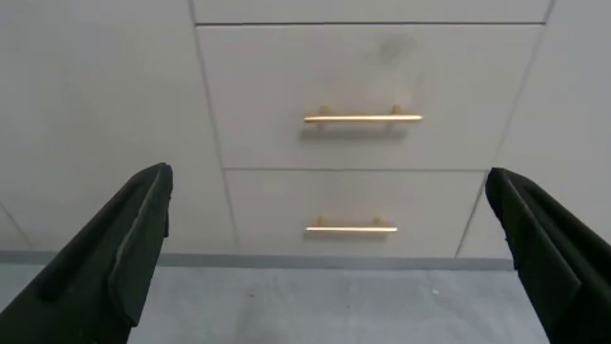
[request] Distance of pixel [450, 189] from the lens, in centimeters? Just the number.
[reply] 65.2
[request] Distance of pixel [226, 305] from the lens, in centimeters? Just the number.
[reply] 79.7
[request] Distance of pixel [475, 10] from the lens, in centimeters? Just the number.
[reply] 47.1
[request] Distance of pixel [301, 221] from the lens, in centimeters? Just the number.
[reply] 70.7
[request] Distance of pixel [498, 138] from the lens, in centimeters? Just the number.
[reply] 58.7
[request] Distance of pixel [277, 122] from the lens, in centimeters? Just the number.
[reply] 57.4
